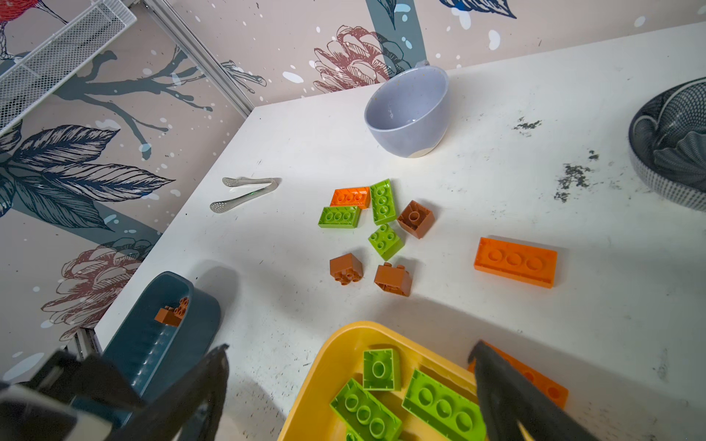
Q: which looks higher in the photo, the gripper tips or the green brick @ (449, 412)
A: In the photo, the gripper tips appear higher than the green brick @ (449, 412).
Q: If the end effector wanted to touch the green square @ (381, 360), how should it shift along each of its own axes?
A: Measured from the fingertips in the gripper's own frame, the green square @ (381, 360) lies 3.0 cm to the right, 13.9 cm down and 9.5 cm forward.
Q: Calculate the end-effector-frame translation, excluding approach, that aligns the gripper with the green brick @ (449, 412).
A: Centering the claw on the green brick @ (449, 412) means moving it 8.1 cm to the right and 13.8 cm down.
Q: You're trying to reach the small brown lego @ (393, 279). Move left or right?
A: For alignment with the small brown lego @ (393, 279), the direction of travel is right.
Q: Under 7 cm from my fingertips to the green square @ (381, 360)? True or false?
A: false
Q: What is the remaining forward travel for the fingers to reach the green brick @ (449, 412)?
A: Ignoring sideways offset, the green brick @ (449, 412) is ahead of the fingertips along the approach axis by 5.1 cm.
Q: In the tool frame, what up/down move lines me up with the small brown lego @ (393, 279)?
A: For the arm to point straight at the small brown lego @ (393, 279), its up/down shift in the gripper's frame is 8.9 cm down.
